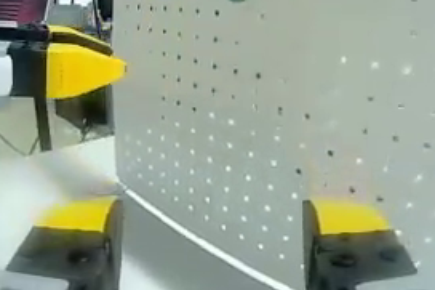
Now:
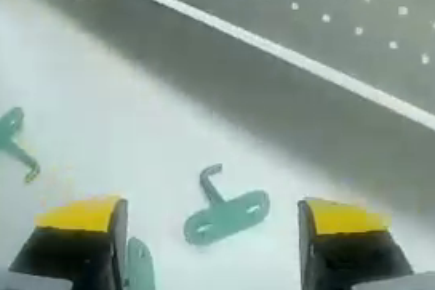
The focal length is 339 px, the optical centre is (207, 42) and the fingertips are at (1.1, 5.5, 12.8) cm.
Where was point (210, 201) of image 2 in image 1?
out of view
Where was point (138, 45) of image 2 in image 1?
[138, 246]
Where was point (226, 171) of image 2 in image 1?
out of view
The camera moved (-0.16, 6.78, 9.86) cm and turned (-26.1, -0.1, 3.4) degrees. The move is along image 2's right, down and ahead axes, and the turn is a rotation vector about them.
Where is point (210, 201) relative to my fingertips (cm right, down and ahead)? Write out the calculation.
Same point in image 1: out of view, so can't triangulate
Estimated depth ≈ 16.8 cm
Right of the camera ≈ 0.2 cm
Down from the camera ≈ 8.5 cm
From the fingertips = (right, down, depth) − fingertips = (0.2, 8.5, 16.8) − (1.1, 5.5, 12.8) = (-0.9, 3.0, 4.0) cm
Between the fingers? no
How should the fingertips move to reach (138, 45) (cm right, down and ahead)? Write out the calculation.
Same point in image 1: (138, 246)
Lens distortion: too large to triangulate
Estimated depth ≈ 29.2 cm
Right of the camera = (x − centre x) × depth / focal length = (138 − 207) × 29.2 / 339 = -5.9 cm
Down from the camera = (y − centre y) × depth / focal length = (45 − 42) × 29.2 / 339 = 0.3 cm
From the fingertips = (right, down, depth) − fingertips = (-5.9, 0.3, 29.2) − (1.1, 5.5, 12.8) = (-7.0, -5.2, 16.4) cm
Between the fingers? no
